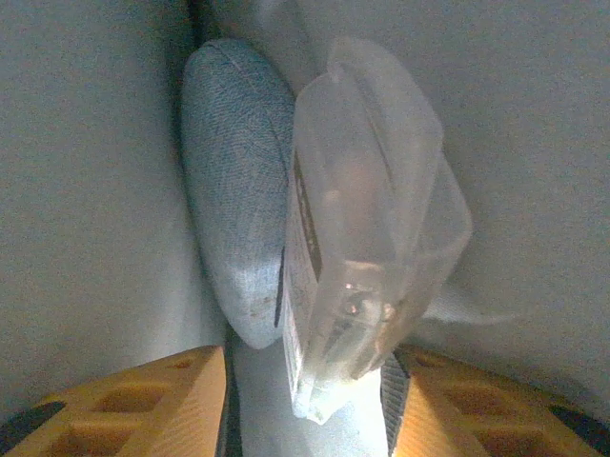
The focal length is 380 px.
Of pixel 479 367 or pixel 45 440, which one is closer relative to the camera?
pixel 45 440

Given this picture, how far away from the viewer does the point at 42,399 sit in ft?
0.22

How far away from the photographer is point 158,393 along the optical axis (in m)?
0.07

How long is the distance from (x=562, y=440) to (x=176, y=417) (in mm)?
60

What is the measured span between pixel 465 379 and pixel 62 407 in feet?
0.24

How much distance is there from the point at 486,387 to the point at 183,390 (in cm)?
5.7

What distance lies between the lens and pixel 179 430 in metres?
0.06

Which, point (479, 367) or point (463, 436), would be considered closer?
point (463, 436)

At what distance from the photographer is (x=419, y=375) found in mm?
74

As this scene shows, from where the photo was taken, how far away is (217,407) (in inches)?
3.47

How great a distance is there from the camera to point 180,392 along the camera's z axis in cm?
6.7

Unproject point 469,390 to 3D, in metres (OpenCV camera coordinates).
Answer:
(0.032, 0.031, 0.071)

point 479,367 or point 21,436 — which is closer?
point 21,436

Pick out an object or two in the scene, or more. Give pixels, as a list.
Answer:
- clear plastic packet (367, 238)
- blue-grey fabric pouch (233, 190)

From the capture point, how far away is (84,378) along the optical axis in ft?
0.27

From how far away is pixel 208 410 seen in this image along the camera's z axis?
0.262ft

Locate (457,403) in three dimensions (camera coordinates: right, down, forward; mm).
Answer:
(29, 34, 71)
